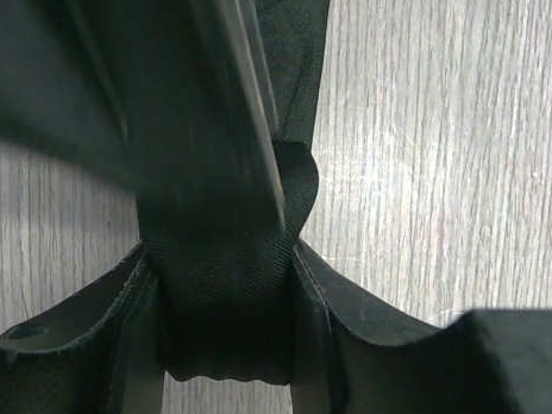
At what distance from the camera does point (334, 58) appear? In meters, please. Answer: 0.155 meters
Compute the depth difference, point (401, 195) minus point (243, 187). In meters, please. Answer: 0.044 meters
What's the camera depth reading for point (187, 309)? In meters, please. Answer: 0.124 meters
Point (243, 187) is how far from point (396, 37)? In meters, please. Answer: 0.080 meters
What's the range from the camera to point (459, 229)? In meters, please. Answer: 0.166 meters
how far away is point (80, 286) from the camera in this shot
In meters, please. Answer: 0.157 meters
